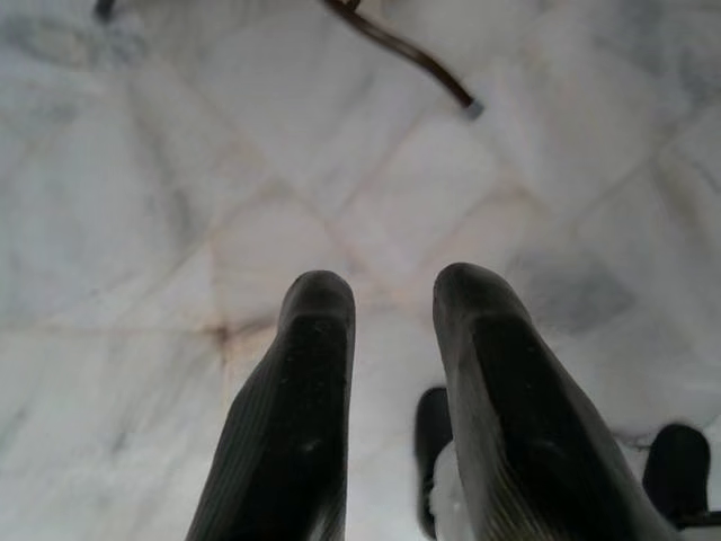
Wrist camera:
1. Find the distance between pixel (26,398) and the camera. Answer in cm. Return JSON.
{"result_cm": 66.9}
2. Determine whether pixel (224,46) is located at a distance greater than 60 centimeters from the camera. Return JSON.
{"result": true}
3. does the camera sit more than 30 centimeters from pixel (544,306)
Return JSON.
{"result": true}
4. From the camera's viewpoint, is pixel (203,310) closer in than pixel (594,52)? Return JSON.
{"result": true}
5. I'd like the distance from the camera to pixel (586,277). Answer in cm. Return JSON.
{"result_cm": 65.2}
